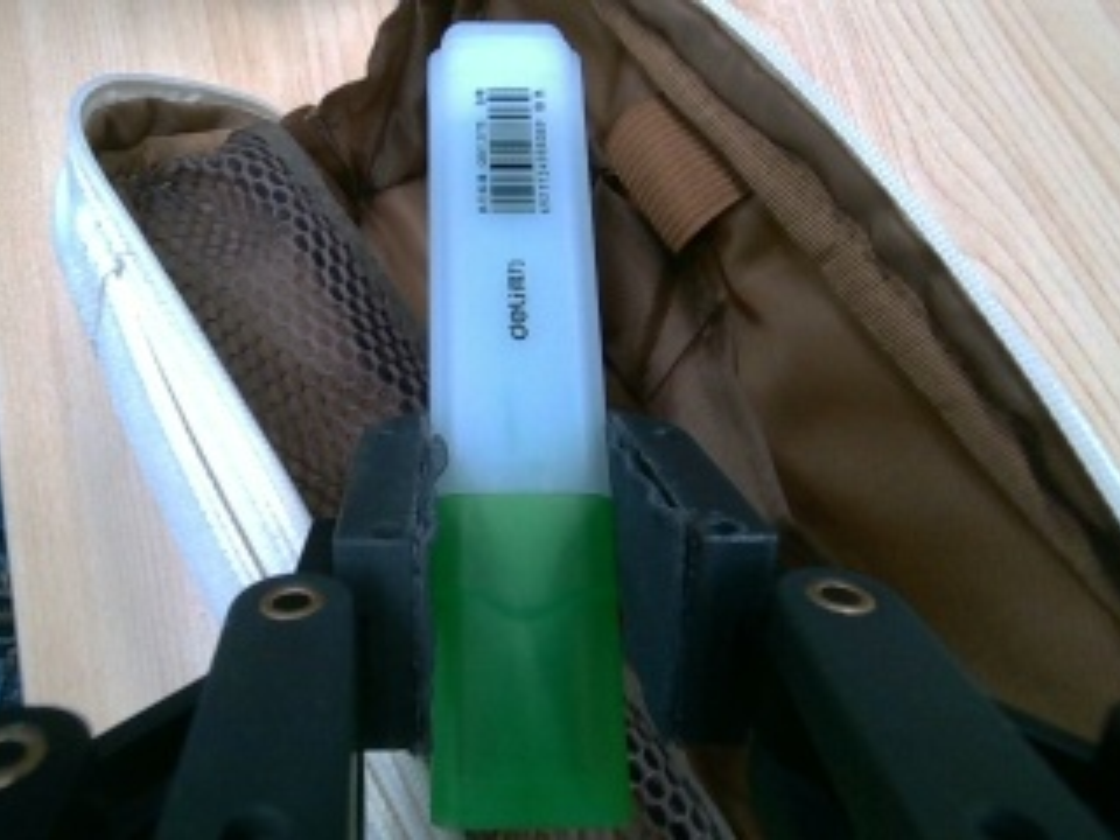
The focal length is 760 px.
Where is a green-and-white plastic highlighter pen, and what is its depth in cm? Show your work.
Pixel: (523, 586)
Endpoints: (435, 428), (603, 422)
Span in the image = sqrt((603 - 435)**2 + (428 - 422)**2) = 168 px
Actual span ~ 2.1 cm
Depth = focal length * actual span / span in the image = 760 * 2.1 / 168 = 9.5 cm
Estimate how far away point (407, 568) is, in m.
0.071
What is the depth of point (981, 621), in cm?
11.3
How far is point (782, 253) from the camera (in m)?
0.124
